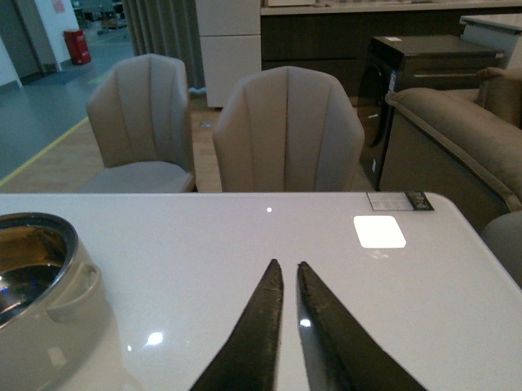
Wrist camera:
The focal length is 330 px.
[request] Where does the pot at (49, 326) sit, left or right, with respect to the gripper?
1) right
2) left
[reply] 2
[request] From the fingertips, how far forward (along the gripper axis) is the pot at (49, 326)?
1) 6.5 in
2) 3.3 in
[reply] 1
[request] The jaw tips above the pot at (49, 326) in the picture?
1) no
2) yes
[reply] 2
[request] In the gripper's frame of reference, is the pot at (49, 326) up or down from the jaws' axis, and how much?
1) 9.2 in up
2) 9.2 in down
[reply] 2
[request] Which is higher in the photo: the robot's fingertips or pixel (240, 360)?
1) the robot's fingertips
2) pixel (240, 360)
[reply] 1
